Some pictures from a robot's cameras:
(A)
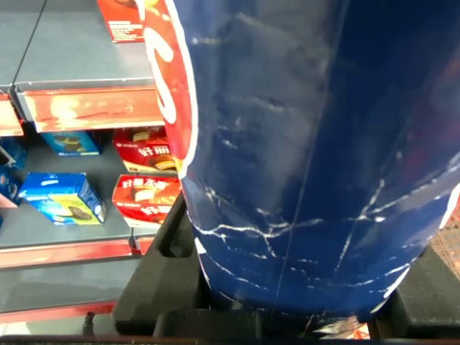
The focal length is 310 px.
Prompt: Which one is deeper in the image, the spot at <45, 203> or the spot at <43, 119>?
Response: the spot at <45, 203>

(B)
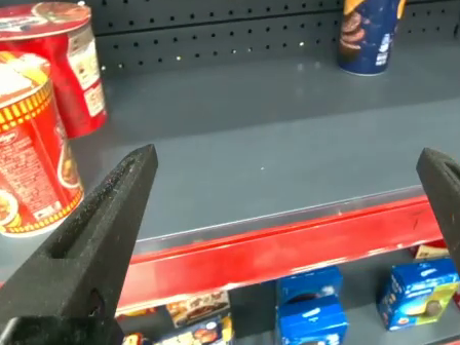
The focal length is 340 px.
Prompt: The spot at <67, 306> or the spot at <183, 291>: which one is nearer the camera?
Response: the spot at <67, 306>

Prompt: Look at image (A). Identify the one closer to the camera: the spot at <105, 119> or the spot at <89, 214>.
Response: the spot at <105, 119>

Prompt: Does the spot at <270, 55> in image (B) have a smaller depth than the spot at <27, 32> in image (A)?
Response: no

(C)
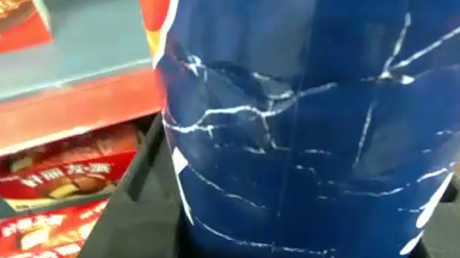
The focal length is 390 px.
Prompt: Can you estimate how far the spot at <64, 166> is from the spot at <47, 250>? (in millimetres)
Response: 117mm

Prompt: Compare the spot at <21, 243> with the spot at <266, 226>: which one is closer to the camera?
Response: the spot at <266, 226>

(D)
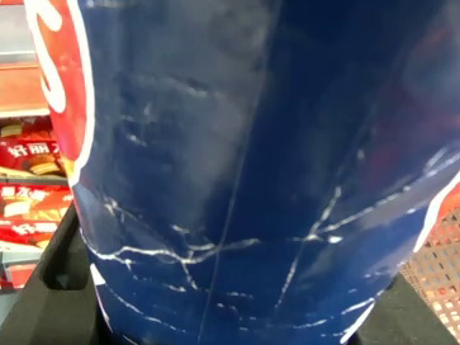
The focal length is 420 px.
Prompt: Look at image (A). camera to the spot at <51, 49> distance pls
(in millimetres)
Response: 334mm

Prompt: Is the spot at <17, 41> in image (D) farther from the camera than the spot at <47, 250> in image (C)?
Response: no

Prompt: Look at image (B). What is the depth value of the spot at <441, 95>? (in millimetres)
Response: 356mm

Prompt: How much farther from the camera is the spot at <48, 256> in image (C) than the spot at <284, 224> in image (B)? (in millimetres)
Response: 333mm

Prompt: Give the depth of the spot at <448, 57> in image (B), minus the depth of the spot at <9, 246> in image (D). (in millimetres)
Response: -151mm

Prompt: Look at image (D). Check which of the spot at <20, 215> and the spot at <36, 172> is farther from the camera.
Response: the spot at <36, 172>

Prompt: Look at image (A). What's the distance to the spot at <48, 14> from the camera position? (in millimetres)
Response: 361mm

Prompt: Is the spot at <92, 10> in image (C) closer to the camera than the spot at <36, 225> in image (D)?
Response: yes

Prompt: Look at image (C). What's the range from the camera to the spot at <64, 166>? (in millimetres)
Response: 603mm

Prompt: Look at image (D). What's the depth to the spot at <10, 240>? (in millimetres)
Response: 562mm

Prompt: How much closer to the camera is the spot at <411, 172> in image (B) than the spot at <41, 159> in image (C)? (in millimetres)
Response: 339mm

